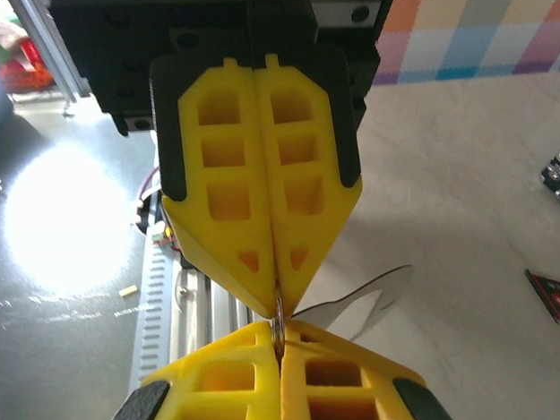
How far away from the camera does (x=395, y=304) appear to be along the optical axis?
0.425m

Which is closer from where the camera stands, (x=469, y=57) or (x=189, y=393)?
(x=189, y=393)

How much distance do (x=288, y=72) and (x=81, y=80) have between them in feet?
2.307

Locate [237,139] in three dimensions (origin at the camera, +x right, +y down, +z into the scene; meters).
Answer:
(-0.010, -0.017, 0.087)

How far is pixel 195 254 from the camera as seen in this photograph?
0.090m

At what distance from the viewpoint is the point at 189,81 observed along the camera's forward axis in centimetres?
8.7

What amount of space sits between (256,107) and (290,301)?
0.049 m

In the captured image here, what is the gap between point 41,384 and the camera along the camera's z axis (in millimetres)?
370

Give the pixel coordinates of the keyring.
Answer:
(278, 321)

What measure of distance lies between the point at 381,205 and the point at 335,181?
445 mm

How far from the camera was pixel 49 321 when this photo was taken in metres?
0.410

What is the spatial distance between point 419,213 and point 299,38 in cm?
45.7

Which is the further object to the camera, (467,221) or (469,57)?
(469,57)

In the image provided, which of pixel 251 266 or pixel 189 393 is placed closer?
pixel 189 393

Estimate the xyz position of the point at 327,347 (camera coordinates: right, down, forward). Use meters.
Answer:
(0.010, 0.030, 0.075)

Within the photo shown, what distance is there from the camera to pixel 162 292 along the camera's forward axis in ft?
1.423

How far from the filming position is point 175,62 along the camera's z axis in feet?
0.290

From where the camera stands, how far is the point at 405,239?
1.572 feet
